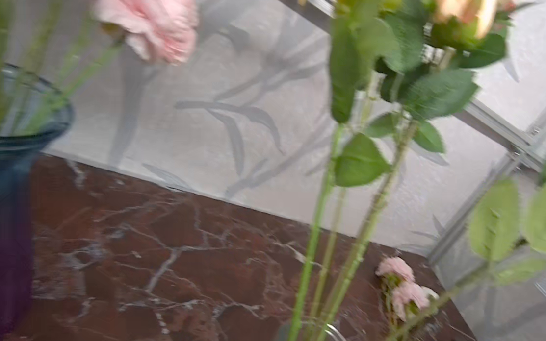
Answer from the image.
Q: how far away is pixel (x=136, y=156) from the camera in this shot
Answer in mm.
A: approx. 629 mm
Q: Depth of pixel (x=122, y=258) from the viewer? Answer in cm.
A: approx. 47.3 cm
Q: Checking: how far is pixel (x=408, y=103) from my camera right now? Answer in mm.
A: approx. 217 mm
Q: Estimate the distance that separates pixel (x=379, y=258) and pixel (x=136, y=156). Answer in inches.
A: approx. 21.7 in
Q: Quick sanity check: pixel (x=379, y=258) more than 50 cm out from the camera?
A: yes
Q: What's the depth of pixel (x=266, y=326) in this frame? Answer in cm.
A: approx. 48.2 cm
